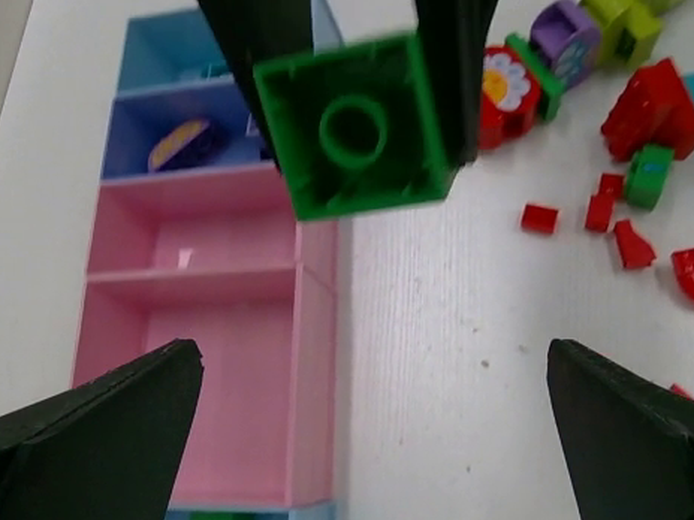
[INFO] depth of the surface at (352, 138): 4.7 in
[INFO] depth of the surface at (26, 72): 24.8 in
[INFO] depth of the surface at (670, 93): 14.1 in
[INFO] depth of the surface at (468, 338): 15.9 in
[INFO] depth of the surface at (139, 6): 24.1 in
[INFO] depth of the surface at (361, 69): 4.3 in
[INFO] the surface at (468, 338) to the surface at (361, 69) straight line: 12.6 in
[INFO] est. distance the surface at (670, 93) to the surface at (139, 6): 19.9 in
